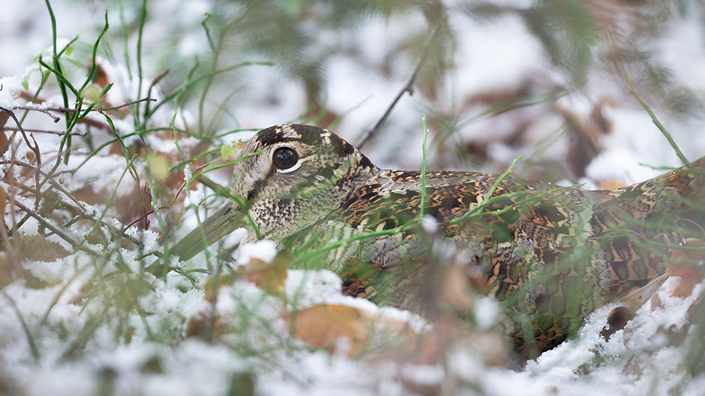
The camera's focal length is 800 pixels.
How far does the woodcock at (474,219) lie from the point of view of this shot, in cm? Reply in plain English.
Answer:
In this image, the depth of the woodcock at (474,219) is roughly 43.2cm.
what is distance of the twig at (402,92) to the camera
(Unit: cm) Reply in plain English.
Answer:
The twig at (402,92) sits 52.3cm from the camera.
What is the true 3D distance from the twig at (402,92) to the woodcock at (474,219), in cm? Reply in plain English.
Answer:
A straight line from the twig at (402,92) to the woodcock at (474,219) would be 12.8cm long.
